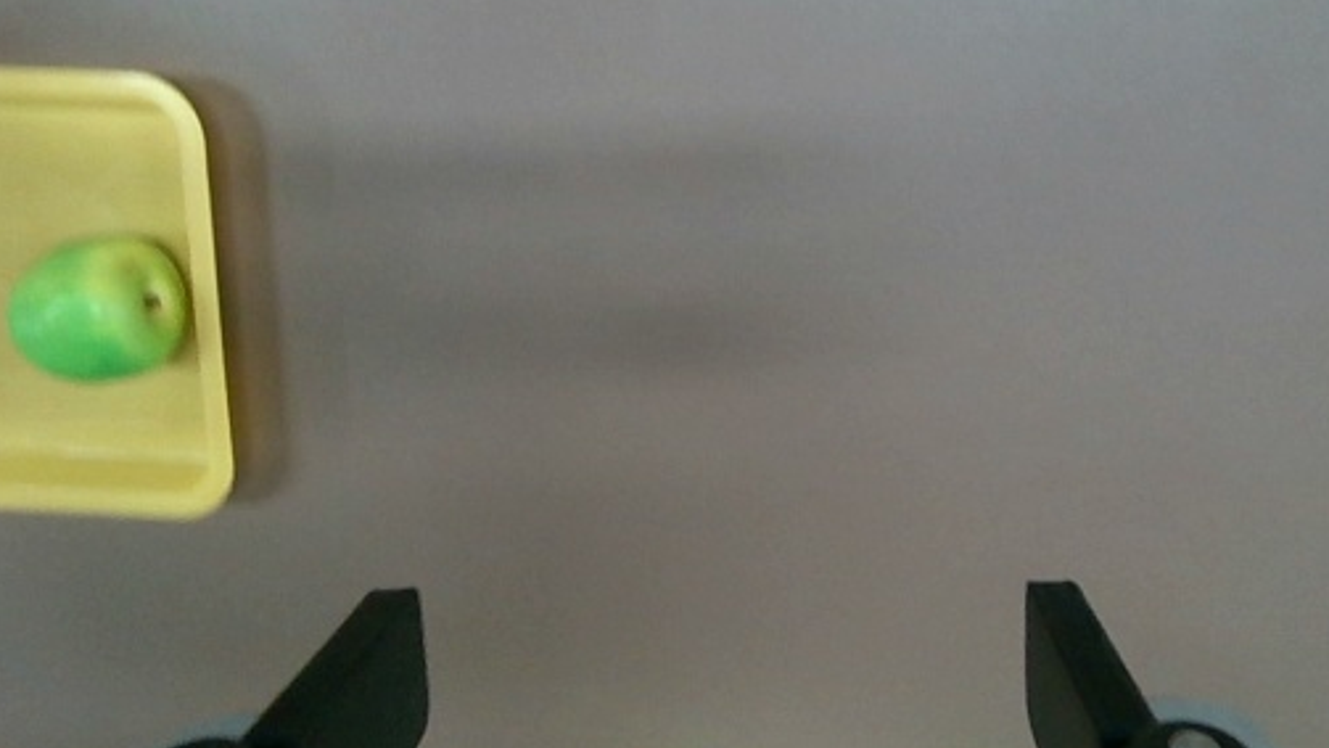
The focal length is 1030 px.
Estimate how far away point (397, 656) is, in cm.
14.1
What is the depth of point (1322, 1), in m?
0.538
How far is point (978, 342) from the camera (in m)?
0.590
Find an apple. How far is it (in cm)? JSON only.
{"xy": [96, 313], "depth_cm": 54.0}
